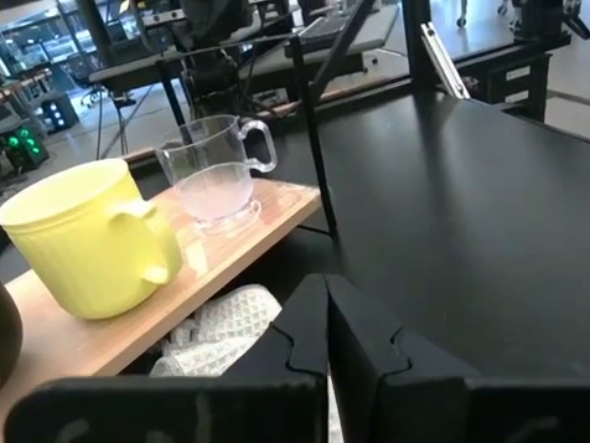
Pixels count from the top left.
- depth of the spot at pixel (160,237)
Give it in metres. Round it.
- ~0.27 metres
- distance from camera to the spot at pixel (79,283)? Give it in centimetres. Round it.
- ~26 centimetres
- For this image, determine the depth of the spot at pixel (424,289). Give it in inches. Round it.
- ~12 inches
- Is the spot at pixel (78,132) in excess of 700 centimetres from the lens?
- no
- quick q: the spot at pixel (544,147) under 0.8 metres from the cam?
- yes
